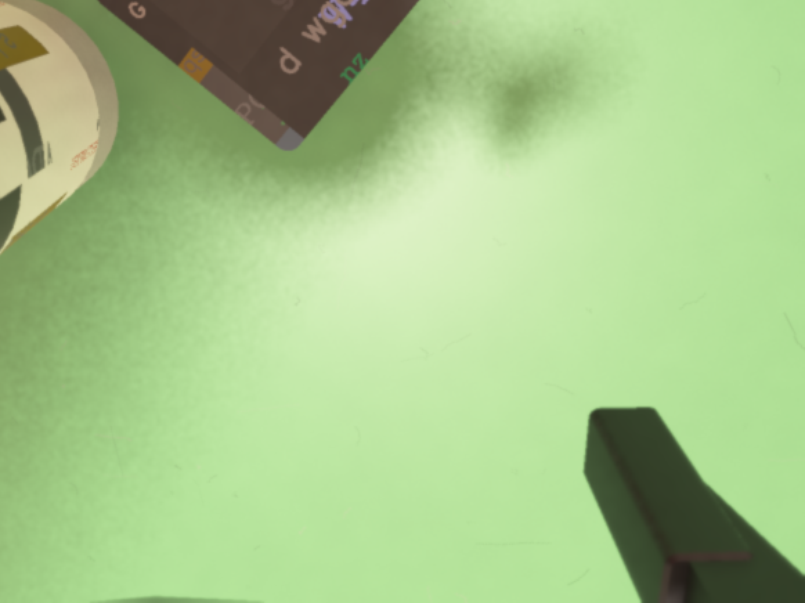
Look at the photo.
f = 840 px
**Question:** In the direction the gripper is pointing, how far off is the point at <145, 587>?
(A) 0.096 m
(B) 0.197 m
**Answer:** (A) 0.096 m

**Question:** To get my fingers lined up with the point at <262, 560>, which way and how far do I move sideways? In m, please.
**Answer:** left 0.016 m

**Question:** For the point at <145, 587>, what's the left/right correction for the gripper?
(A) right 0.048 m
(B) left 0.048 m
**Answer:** (B) left 0.048 m

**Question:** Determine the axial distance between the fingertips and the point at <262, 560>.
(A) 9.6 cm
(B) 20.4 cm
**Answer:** (A) 9.6 cm

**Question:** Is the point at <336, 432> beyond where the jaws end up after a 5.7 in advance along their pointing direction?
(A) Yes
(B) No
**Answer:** (B) No

